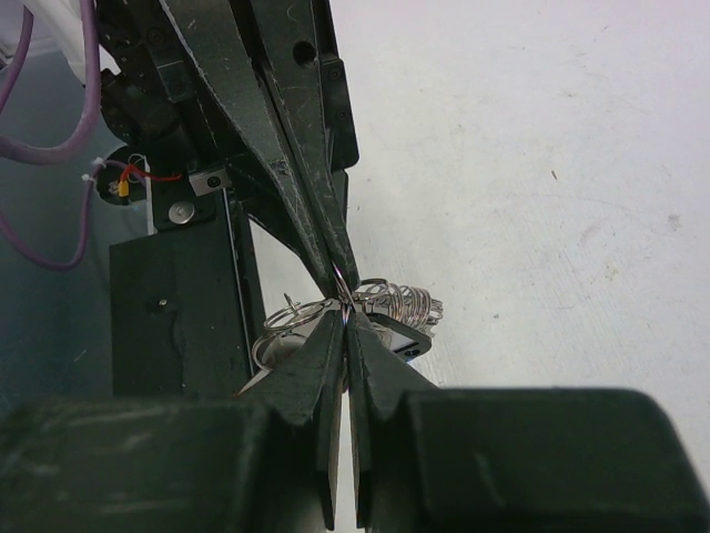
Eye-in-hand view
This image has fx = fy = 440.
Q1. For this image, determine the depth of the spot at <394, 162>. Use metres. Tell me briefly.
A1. The spot at <394, 162> has a depth from the camera of 0.514 m.

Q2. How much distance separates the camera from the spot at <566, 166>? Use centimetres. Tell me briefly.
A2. The spot at <566, 166> has a depth from the camera of 49.6 cm.

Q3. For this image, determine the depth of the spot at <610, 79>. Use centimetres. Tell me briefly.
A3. From the viewpoint of this photo, the spot at <610, 79> is 54.5 cm away.

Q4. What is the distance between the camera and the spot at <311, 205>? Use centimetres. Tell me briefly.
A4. Seen from the camera, the spot at <311, 205> lies at a depth of 15.0 cm.

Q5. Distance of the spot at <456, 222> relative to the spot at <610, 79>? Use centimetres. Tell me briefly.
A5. The straight-line distance between the spot at <610, 79> and the spot at <456, 222> is 29.3 cm.

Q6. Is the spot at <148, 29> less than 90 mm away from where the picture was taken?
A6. no

